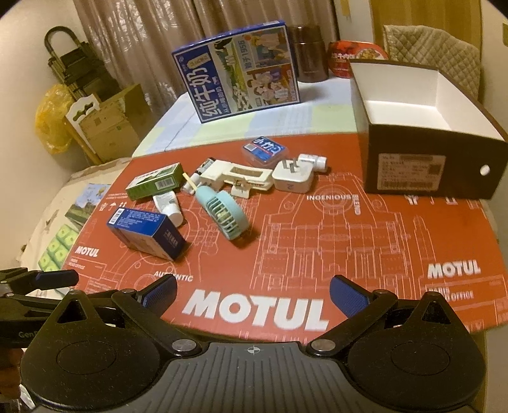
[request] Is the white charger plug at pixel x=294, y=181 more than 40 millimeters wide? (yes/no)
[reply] Yes.
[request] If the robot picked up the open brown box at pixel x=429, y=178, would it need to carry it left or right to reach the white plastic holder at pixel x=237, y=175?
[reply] Left.
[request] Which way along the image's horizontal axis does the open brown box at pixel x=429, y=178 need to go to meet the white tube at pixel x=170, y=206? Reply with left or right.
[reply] Left.
